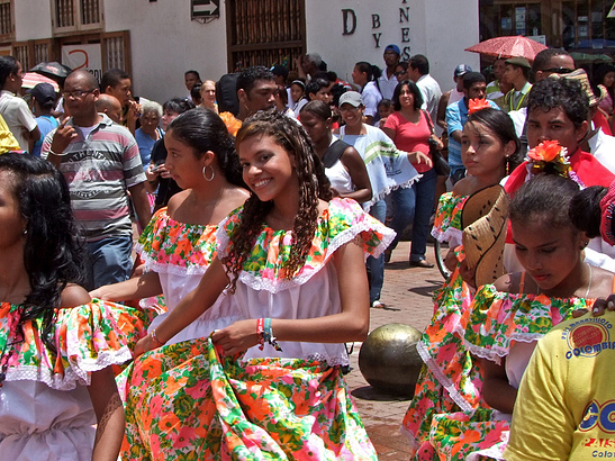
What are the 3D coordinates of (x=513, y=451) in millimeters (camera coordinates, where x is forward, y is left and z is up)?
(2040, -400, -430)

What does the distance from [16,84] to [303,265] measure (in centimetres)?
690

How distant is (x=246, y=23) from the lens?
63.6 ft

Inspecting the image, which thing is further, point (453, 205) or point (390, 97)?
point (390, 97)

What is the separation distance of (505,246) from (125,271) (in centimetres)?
321

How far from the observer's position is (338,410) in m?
3.67

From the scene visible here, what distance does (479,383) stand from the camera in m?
3.42

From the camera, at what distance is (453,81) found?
1675 cm

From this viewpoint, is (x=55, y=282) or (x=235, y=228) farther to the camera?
(x=235, y=228)

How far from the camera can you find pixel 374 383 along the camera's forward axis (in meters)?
6.15

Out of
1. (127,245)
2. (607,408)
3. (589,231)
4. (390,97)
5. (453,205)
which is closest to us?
(607,408)

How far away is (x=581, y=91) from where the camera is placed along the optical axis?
4.99 metres

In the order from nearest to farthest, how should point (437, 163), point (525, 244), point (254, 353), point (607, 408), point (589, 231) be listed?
point (607, 408)
point (589, 231)
point (525, 244)
point (254, 353)
point (437, 163)

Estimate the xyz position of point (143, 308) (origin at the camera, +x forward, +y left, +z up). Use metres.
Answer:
(4.28, 0.68, -0.32)

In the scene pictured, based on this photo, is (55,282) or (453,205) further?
(453,205)

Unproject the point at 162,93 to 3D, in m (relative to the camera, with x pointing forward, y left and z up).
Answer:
(20.98, 2.93, 2.76)

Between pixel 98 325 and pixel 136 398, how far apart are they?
0.79 m

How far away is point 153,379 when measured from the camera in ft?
12.5

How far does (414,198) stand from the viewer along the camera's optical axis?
34.2ft

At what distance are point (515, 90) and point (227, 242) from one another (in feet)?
22.8

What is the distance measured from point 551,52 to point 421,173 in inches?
73.3

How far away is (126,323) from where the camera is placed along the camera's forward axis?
3290mm

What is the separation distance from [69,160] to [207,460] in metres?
3.16
